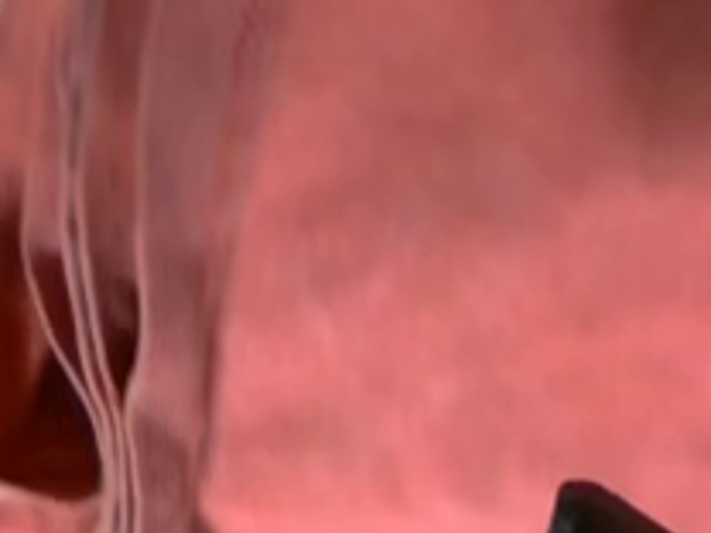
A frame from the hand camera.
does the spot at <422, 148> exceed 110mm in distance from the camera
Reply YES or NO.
YES
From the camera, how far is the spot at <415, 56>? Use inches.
5.6in
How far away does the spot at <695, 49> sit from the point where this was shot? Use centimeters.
14.3cm
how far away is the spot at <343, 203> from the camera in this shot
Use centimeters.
14.9cm
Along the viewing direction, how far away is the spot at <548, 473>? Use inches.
6.9in
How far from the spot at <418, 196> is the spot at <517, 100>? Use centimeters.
1.8cm
